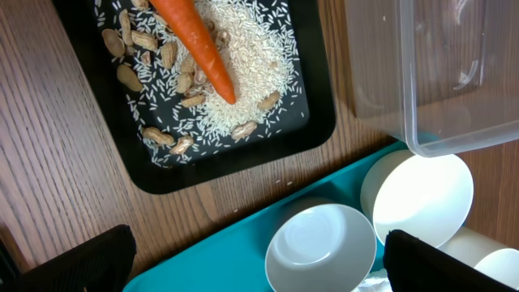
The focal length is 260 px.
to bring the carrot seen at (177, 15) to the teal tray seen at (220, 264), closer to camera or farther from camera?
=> farther
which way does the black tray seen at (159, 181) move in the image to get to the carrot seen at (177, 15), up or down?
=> up
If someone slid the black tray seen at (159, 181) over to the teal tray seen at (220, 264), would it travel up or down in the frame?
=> down
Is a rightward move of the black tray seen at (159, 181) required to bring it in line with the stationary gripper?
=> yep
